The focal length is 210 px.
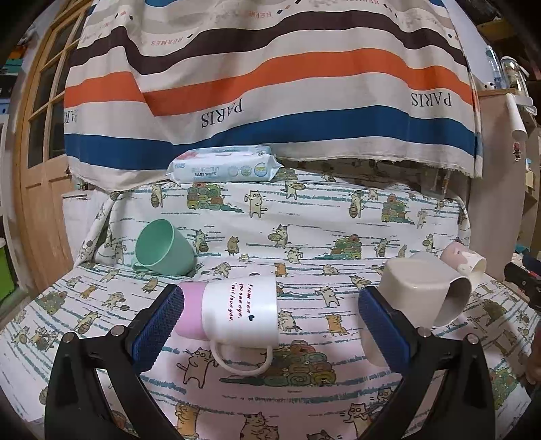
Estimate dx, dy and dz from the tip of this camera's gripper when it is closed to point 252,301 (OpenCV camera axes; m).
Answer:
(-0.015, 0.033, 0.048)

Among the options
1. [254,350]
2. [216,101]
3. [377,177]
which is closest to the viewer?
[254,350]

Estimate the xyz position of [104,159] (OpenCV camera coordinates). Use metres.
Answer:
(-0.343, -0.138, 0.316)

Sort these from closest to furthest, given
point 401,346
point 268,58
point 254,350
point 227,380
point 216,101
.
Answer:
point 401,346 → point 227,380 → point 254,350 → point 268,58 → point 216,101

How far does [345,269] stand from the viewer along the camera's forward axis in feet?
1.257

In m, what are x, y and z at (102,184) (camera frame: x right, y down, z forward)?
(-0.357, -0.088, 0.333)

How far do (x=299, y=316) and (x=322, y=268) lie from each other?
0.150 m

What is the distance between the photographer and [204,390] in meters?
0.141

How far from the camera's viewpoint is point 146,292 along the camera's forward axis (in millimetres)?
280

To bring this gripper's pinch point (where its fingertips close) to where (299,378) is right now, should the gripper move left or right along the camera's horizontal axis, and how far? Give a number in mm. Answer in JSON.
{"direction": "right", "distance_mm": 29}

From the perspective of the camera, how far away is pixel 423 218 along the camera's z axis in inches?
16.20

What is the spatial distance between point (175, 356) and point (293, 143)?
438mm

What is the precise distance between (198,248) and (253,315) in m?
0.271

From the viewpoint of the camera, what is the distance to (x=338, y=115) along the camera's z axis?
0.376 m

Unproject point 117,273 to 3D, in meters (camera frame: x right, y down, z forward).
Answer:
(-0.294, 0.091, 0.315)

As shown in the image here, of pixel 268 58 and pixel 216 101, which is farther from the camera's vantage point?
pixel 216 101

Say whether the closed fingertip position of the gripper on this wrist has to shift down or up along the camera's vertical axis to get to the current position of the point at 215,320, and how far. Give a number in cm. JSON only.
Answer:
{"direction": "down", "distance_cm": 5.3}

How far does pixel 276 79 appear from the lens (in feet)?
1.198

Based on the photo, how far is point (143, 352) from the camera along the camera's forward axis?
0.060m

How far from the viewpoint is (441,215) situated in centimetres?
41.4

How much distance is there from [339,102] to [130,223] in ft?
1.698

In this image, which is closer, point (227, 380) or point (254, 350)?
point (227, 380)

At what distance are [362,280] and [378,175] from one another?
33.9 centimetres

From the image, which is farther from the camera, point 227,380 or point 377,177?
point 377,177

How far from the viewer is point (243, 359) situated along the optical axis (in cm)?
18.4

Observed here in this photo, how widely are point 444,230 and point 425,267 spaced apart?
415mm

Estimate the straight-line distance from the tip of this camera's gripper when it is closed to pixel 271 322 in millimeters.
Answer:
63
